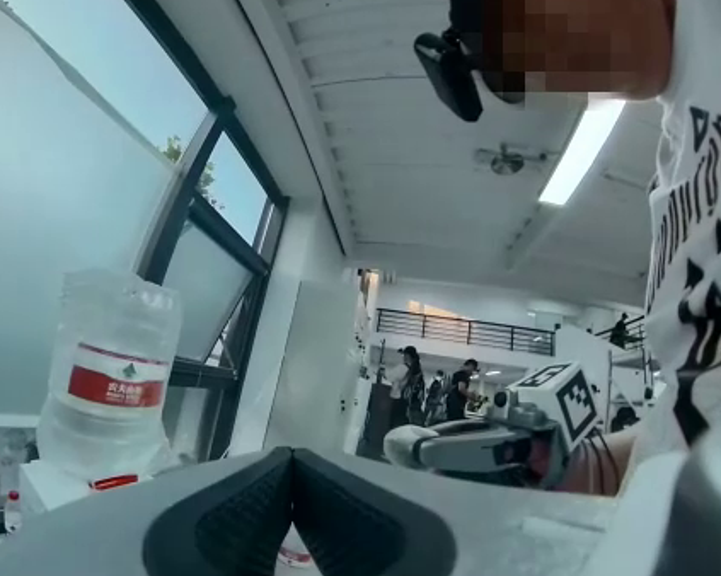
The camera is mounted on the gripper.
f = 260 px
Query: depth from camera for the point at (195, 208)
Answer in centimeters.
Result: The camera is 106.2 centimeters from the point at (195, 208).
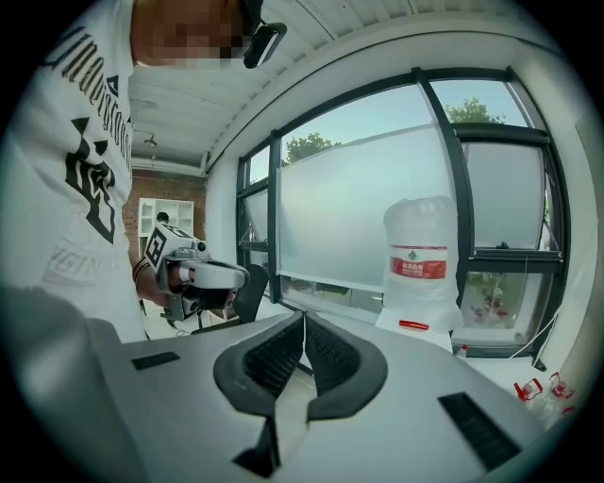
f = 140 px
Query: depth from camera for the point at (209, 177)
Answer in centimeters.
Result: The camera is 246.3 centimeters from the point at (209, 177).
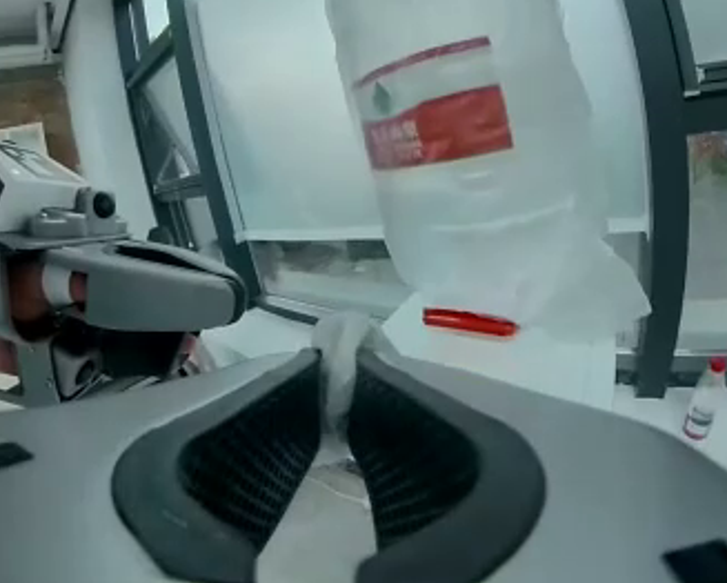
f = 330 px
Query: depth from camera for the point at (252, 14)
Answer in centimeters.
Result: The camera is 95.2 centimeters from the point at (252, 14).
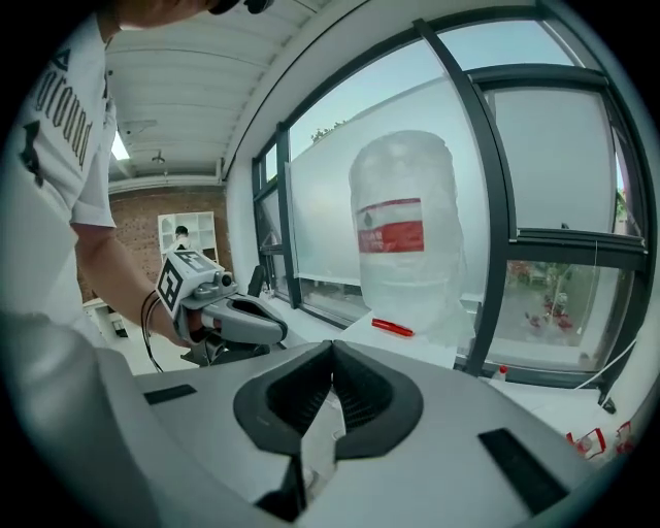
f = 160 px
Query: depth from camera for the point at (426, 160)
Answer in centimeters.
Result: The camera is 24.1 centimeters from the point at (426, 160).
